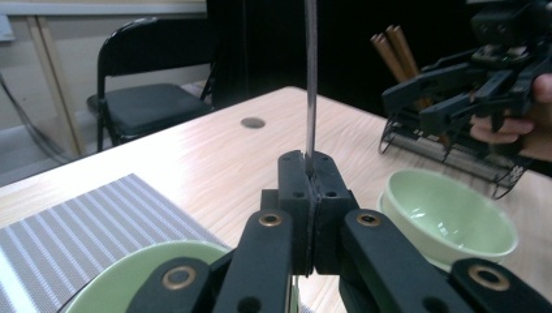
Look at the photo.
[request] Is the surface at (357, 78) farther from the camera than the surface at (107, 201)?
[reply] yes
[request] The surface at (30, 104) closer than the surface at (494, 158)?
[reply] no
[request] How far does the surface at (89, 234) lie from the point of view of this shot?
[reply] 30.1 cm
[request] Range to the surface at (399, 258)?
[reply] 5.6 cm
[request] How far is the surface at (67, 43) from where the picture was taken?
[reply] 119.2 cm
